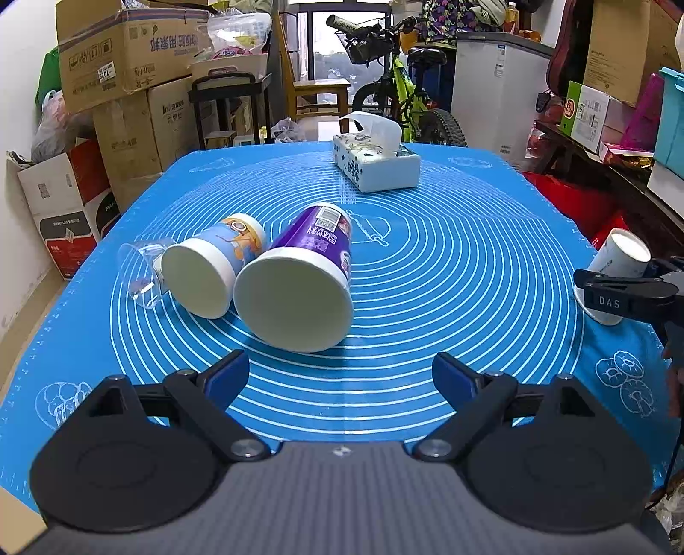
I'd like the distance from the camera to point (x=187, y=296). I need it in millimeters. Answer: approximately 239 millimeters
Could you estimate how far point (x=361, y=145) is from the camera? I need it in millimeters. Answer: approximately 418 millimeters
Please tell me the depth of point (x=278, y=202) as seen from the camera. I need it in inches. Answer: approximately 15.9 inches
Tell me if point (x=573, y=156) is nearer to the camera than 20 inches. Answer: nope
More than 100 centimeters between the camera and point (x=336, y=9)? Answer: yep
